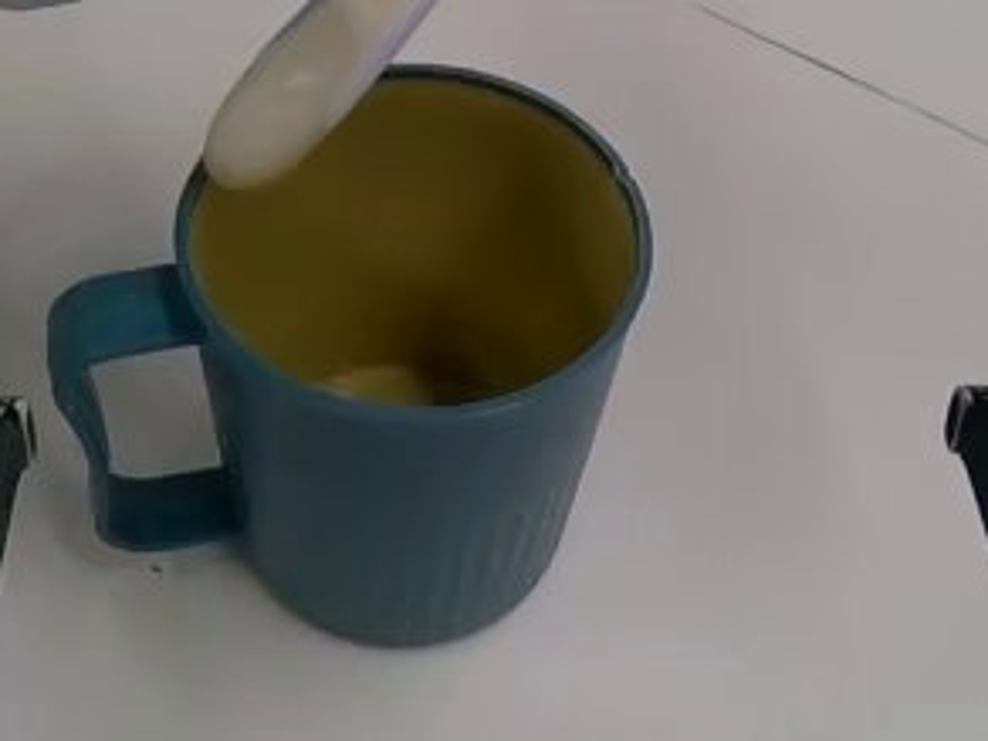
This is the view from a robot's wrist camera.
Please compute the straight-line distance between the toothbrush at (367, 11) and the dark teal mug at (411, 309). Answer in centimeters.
Best guess: 10.1cm.
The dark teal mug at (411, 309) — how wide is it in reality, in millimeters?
Just about 77mm.
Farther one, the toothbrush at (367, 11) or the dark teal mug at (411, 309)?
The dark teal mug lies farther out.
